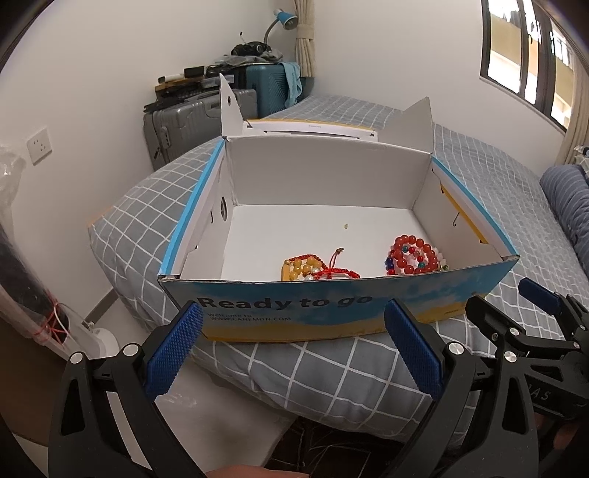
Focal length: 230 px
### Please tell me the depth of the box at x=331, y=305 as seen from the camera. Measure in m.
Looks like 0.159 m.

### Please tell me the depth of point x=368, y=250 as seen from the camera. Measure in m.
Looks like 0.308 m.

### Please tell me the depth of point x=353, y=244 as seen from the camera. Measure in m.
Looks like 0.315 m.

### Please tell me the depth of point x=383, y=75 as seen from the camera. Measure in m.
Looks like 0.937 m.

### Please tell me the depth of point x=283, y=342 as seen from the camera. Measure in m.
Looks like 0.217 m.

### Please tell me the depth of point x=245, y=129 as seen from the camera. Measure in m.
Looks like 0.492 m.

